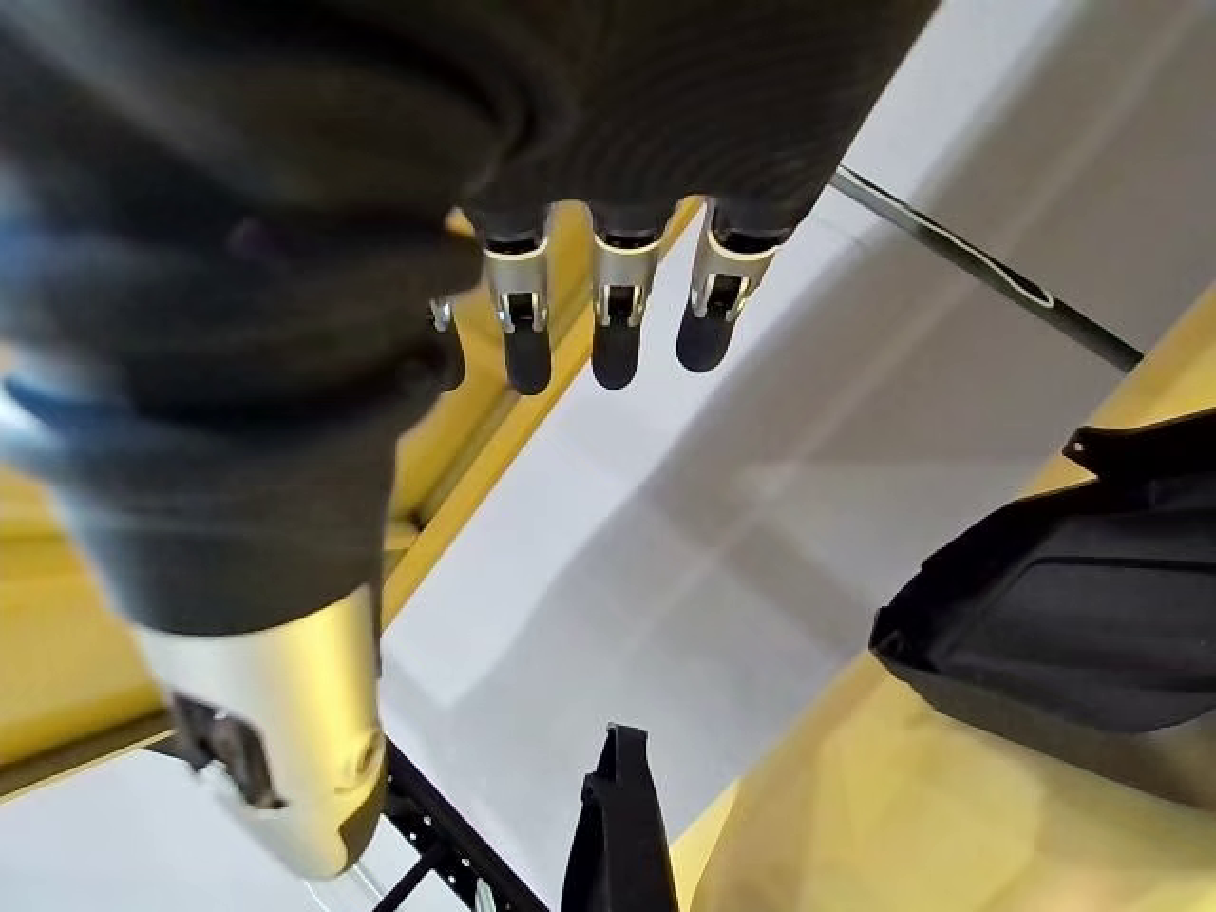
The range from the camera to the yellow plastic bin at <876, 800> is 310mm.
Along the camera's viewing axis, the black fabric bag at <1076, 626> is 240mm out.
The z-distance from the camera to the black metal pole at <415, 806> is 609mm.
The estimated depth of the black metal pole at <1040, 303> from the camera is 697mm.
